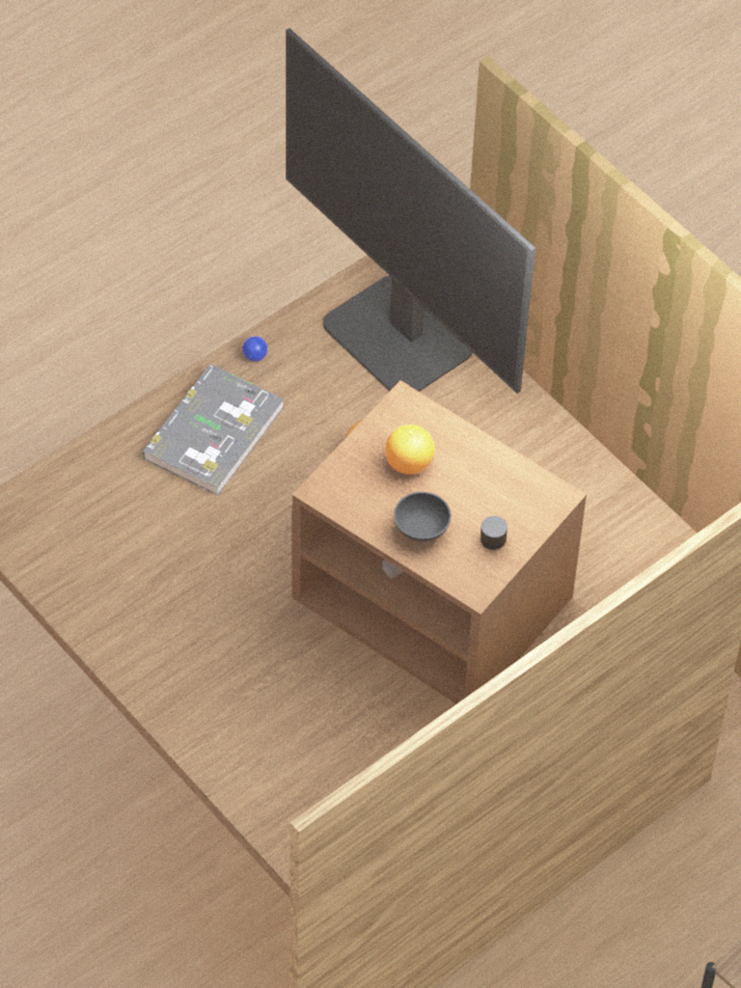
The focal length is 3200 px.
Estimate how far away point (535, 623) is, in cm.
498.1
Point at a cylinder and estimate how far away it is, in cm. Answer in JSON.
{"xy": [493, 533], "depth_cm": 475.9}
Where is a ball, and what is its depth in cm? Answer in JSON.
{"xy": [255, 348], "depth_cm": 529.9}
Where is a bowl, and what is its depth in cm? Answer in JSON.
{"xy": [423, 515], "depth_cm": 481.1}
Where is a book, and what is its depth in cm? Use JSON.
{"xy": [213, 429], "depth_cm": 522.2}
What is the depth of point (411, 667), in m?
4.974
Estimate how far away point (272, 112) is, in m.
6.506
